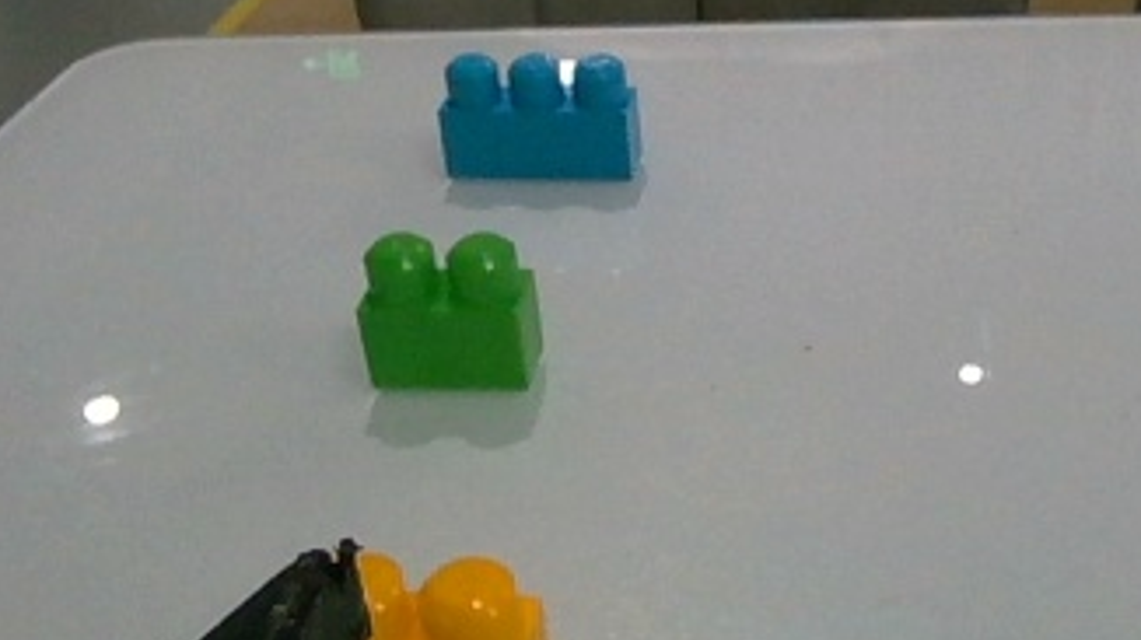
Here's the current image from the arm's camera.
How wide should I open the fingers to get around the block at column 530, row 127 (inches)? Leave out the unit.
=> 2.3
What length does the block at column 530, row 127 have (inches)? Leave out the unit.
=> 3.9
